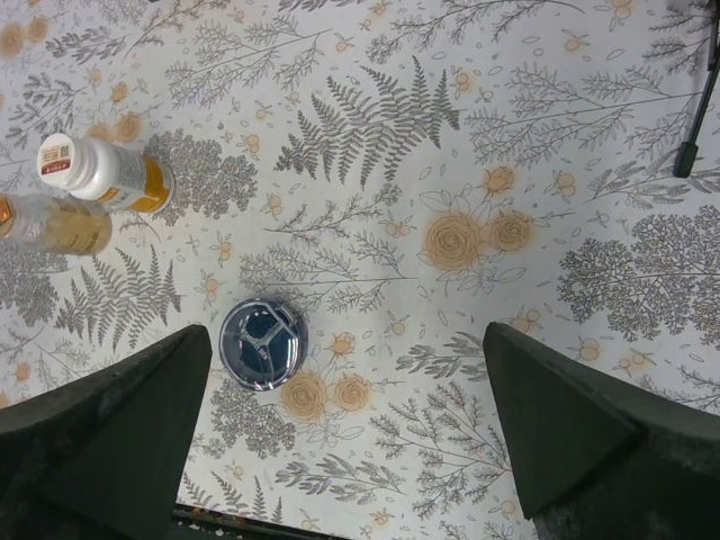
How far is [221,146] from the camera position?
0.435 m

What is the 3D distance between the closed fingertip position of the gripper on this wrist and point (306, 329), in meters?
0.256

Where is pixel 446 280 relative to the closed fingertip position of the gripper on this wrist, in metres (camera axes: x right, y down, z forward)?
(0.069, -0.012, 0.219)

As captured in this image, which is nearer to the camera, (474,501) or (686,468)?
(686,468)

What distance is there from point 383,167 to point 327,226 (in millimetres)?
65

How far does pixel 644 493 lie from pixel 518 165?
315mm

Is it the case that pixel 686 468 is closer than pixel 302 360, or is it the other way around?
pixel 686 468

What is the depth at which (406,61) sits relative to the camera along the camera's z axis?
0.387 m

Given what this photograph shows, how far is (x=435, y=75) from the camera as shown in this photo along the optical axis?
14.91 inches

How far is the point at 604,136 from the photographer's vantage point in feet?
1.115

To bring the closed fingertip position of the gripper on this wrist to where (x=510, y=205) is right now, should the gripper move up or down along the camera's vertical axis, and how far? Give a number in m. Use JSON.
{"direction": "up", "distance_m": 0.067}

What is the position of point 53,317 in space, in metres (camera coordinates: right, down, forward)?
(-0.313, 0.049, 0.486)

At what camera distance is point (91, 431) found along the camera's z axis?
0.267 ft

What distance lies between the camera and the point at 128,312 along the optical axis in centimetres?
45.7

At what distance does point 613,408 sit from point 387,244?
30.5cm

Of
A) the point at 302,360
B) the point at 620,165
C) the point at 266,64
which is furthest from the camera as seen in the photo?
the point at 266,64

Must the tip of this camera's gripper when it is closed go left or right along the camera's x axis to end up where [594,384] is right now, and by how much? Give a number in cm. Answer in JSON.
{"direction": "right", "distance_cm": 5.0}

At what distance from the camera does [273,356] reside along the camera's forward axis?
386mm

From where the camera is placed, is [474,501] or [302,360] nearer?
[474,501]

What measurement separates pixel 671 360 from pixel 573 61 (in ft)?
0.709

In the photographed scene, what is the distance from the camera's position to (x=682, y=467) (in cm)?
6.2

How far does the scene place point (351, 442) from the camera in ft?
1.256

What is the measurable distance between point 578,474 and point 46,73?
61.2 centimetres

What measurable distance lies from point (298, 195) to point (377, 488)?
0.244 meters

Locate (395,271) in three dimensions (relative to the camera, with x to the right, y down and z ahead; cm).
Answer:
(2.7, 0.1, 38.0)

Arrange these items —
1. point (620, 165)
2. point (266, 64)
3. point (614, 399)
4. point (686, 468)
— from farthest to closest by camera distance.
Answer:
point (266, 64) > point (620, 165) > point (614, 399) > point (686, 468)

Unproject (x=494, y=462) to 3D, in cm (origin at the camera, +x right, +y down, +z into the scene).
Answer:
(9.7, 13.9, 35.0)
